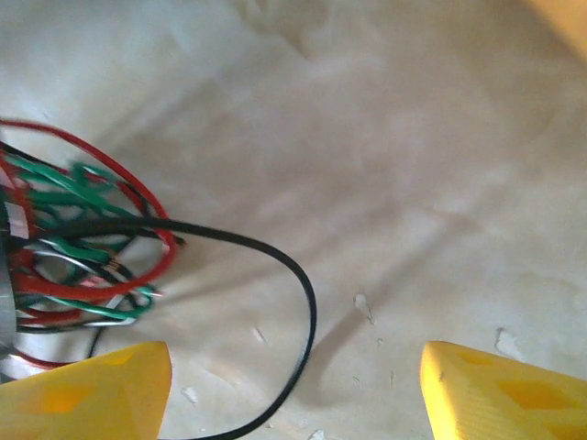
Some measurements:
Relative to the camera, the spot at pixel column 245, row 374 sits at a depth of 145 millimeters.
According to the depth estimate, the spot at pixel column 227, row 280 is 151 millimeters from the camera.
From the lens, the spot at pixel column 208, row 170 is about 158 millimeters away.
